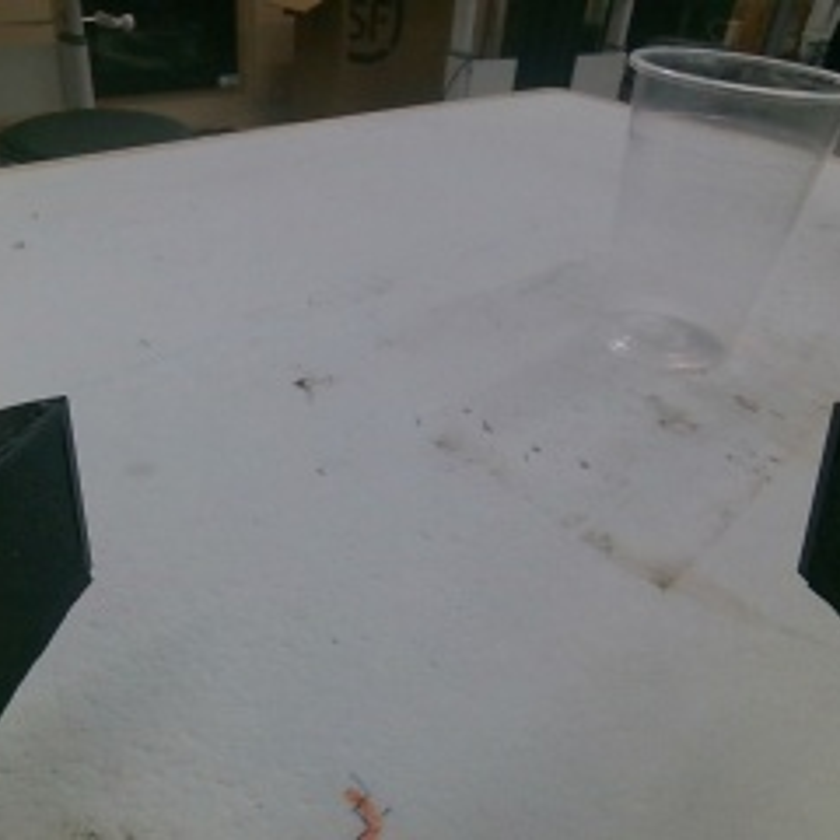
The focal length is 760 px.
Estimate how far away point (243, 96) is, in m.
2.737
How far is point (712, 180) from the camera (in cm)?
23.1
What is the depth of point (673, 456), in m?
0.223
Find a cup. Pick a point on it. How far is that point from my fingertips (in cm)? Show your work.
Where the fingertips would meet: pixel (439, 470), depth ≈ 11.4 cm
Cup: pixel (736, 124), depth ≈ 21.8 cm
Ahead = object depth − fingertip depth = 21.8 − 11.4 = 10.4 cm
Right of the fingertips ≈ 9.5 cm
Down from the fingertips ≈ -9.3 cm
Total distance = √(ahead² + right² + down²) = √(10.4² + 9.5² + (-9.3)²) = 16.9 cm
